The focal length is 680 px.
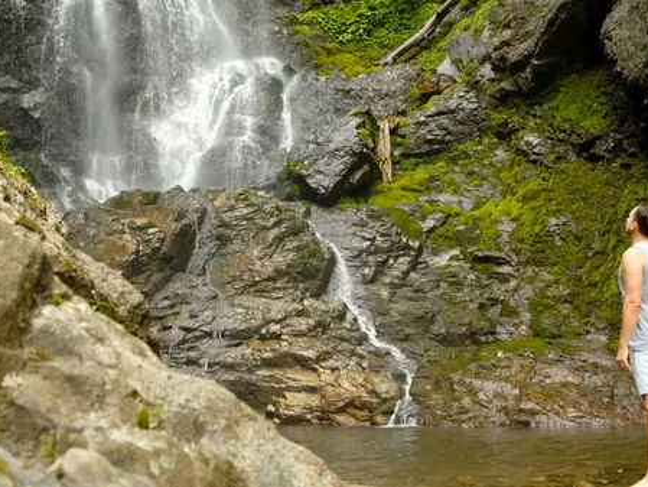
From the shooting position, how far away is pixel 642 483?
4126mm

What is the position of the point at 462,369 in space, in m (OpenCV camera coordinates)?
(2.47, 2.24, 12.12)

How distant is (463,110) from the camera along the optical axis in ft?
63.0

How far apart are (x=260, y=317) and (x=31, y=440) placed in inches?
423

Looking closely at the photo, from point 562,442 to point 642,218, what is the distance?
456 centimetres

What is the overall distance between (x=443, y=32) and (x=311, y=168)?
8.69 metres

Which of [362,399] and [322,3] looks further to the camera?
[322,3]

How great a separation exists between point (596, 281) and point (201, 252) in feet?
27.9

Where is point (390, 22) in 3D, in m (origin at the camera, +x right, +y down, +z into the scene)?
(2.54, -8.45, 26.04)

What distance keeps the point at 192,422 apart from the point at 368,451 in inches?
212

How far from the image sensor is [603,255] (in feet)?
47.1

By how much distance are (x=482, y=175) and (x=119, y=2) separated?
14.3 meters

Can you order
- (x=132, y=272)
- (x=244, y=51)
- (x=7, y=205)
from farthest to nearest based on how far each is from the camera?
(x=244, y=51) > (x=132, y=272) > (x=7, y=205)

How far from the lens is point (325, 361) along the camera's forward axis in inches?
486

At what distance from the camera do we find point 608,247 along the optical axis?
566 inches

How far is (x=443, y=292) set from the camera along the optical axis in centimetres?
1469

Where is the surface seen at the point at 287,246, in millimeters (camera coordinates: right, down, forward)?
(-793, 64, 15038)

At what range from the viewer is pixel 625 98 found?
52.2 feet

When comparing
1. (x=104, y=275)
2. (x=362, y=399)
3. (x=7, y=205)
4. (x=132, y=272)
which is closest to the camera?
(x=7, y=205)

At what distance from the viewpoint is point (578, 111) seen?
56.0 feet

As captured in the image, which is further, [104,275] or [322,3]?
[322,3]

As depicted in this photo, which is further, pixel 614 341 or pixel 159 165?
pixel 159 165

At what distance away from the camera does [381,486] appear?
5638 millimetres
